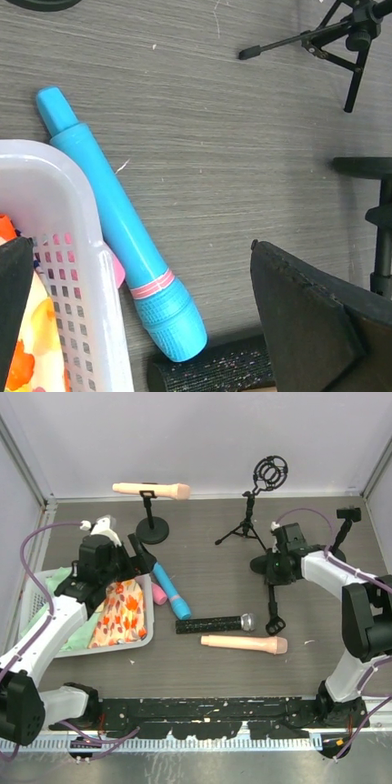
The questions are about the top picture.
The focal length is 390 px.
- Which is closer: the spot at (40, 252), the bright blue stick-shaped microphone at (116, 223)?
- The spot at (40, 252).
- Judging by depth only, is the spot at (288, 207) nearer to the viewer than the spot at (8, 83)? Reply YES or NO.
- NO.
- How far are the bright blue stick-shaped microphone at (116, 223) and the spot at (287, 274) from each other, in centimeters?
- Roughly 19.6 cm.
- the camera and the spot at (287, 274) more than 8.2 cm apart? Reply YES or NO.
- YES.
- How far does the camera sit from the spot at (15, 83), in centimeters?
- Roughly 28.8 cm.
